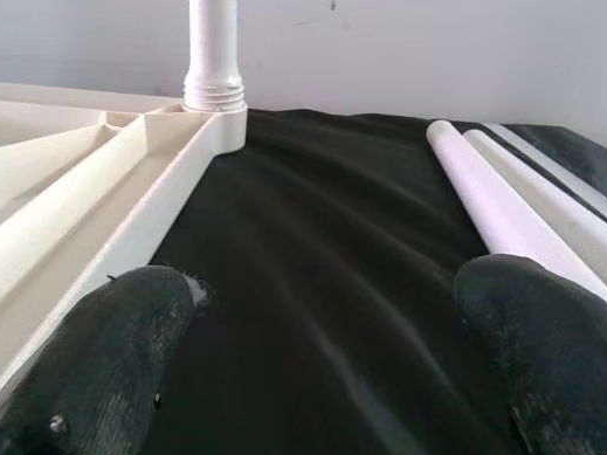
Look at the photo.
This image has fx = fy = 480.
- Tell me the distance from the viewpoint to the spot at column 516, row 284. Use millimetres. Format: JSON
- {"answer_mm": 85}
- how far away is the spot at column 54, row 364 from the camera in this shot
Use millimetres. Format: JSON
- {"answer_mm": 60}
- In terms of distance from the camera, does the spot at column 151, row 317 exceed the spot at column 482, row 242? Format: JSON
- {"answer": false}
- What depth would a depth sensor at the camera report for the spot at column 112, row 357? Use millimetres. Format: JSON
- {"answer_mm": 66}
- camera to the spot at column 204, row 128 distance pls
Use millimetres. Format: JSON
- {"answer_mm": 369}
